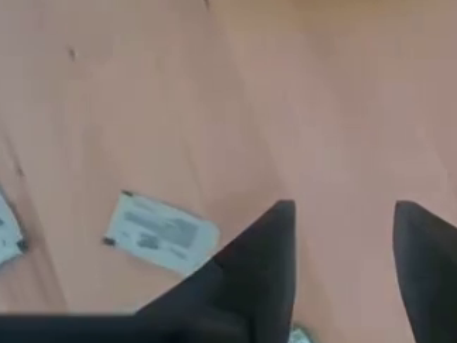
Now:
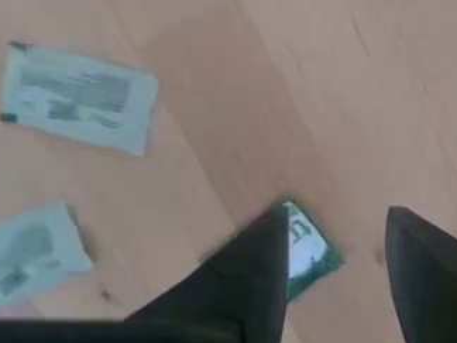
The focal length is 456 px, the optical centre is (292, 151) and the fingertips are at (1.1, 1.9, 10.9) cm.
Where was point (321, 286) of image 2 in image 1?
out of view
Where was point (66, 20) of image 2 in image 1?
[164, 180]
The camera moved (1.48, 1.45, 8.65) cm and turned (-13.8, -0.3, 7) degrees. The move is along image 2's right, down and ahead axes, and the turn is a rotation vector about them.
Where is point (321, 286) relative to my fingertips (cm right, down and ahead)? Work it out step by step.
In image 1: out of view, so can't triangulate
Estimated depth ≈ 19.8 cm
Right of the camera = (x − centre x) × depth / focal length = (321 − 292) × 19.8 / 456 = 1.3 cm
Down from the camera = (y − centre y) × depth / focal length = (286 − 151) × 19.8 / 456 = 5.9 cm
From the fingertips = (right, down, depth) − fingertips = (1.3, 5.9, 19.8) − (1.1, 1.9, 10.9) = (0.2, 4.0, 8.9) cm
If I closed now, would that point be between the fingertips? no
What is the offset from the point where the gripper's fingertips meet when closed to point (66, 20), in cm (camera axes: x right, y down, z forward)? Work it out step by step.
In image 1: (164, 180)
Lens distortion: small
Without the rotation = (164, 180) rotated by (13.8, 0.3, -7) degrees = (163, 85)
Parallax in x = 163 − 66 = 97 px
Pixels from centre = 163 − 292 = -129 px
Depth = (focal length × move right − pixels from centre × move ahead) / parallax = (456 × 1.48 − (-129) × 8.65) / 97 = (674.88 − (-1115.85)) / 97 = 1790.73 / 97 = 18.5 cm
Right of the camera = (x − centre x) × depth / focal length = (66 − 292) × 18.5 / 456 = -9.2 cm
Down from the camera = (y − centre y) × depth / focal length = (20 − 151) × 18.5 / 456 = -5.3 cm
From the fingertips = (right, down, depth) − fingertips = (-9.2, -5.3, 18.5) − (1.1, 1.9, 10.9) = (-10.3, -7.2, 7.6) cm
If I closed now, would that point be between the fingertips? no
